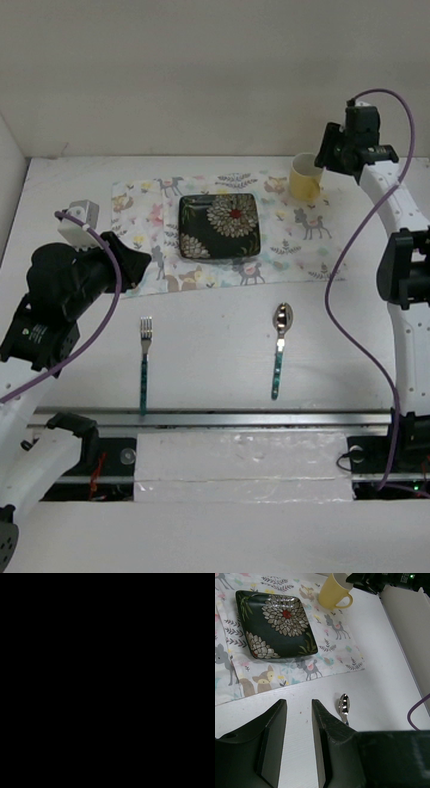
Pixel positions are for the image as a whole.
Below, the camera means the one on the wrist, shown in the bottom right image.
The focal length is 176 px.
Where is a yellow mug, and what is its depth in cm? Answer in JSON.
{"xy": [332, 591], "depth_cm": 53.8}
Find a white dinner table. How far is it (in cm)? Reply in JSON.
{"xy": [384, 662], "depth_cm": 66.7}
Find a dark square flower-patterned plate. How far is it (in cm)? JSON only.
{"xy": [275, 624], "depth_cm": 47.1}
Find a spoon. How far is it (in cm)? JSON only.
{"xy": [343, 704], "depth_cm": 47.4}
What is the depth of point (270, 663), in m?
0.42
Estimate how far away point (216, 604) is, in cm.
41.1
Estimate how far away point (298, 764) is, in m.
0.39
